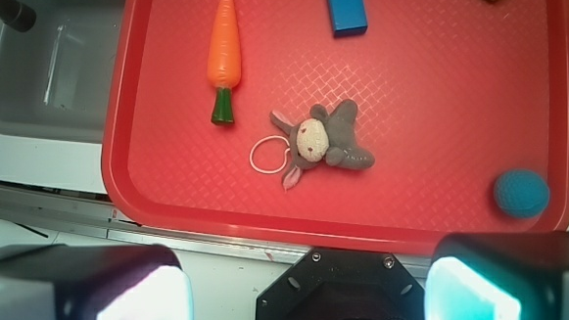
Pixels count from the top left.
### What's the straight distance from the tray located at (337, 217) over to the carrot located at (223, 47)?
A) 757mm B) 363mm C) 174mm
C

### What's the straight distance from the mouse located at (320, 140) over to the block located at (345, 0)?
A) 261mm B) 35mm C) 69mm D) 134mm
D

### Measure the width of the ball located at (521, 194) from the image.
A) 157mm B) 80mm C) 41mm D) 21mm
C

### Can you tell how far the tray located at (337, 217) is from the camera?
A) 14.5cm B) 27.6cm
B

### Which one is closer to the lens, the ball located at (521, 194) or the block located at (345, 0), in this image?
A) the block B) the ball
B

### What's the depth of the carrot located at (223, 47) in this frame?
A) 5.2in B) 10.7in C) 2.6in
B

